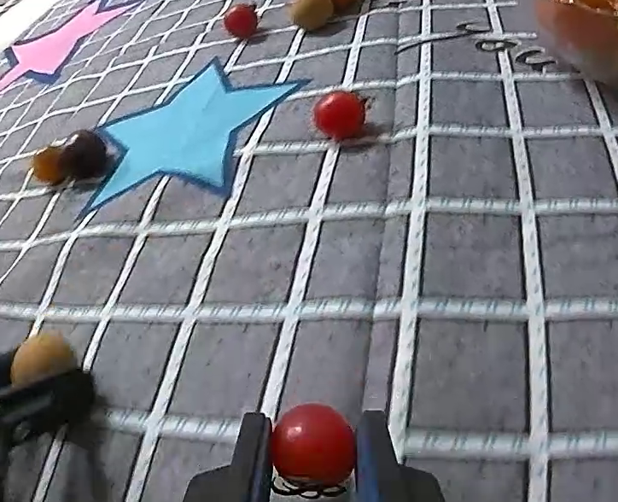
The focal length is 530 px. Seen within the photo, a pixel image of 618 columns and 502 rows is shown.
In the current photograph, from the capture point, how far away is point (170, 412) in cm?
16.0

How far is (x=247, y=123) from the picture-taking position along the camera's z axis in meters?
0.25

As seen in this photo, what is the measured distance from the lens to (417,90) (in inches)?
9.13

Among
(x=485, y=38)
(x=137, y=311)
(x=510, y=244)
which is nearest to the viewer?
(x=510, y=244)

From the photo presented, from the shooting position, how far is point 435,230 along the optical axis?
0.18 m

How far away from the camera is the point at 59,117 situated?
341 mm

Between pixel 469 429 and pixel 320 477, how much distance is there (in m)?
0.05

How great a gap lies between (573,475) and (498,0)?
0.27m

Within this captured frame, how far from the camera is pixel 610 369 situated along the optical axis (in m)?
0.13

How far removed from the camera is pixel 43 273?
0.735 ft

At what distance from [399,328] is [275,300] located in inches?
1.76

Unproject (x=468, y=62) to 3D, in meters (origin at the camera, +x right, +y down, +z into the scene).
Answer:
(0.078, -0.094, 0.241)

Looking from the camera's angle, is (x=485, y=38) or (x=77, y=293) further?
(x=485, y=38)

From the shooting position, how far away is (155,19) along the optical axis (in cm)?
41.2

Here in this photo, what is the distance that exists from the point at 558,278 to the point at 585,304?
1.2 cm

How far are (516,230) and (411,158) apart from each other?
0.05 metres

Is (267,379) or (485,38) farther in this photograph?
(485,38)

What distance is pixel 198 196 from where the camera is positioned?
22.6 cm

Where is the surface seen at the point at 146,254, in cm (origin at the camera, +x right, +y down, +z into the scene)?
(-6.8, 0.1, 21.2)

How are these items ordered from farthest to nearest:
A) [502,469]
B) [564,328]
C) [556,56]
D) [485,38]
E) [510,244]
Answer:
[485,38] → [556,56] → [510,244] → [564,328] → [502,469]

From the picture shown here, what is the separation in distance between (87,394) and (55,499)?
1.53 inches

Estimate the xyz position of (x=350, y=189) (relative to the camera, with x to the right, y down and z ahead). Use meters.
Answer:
(0.016, -0.024, 0.203)

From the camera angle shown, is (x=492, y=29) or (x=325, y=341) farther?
(x=492, y=29)
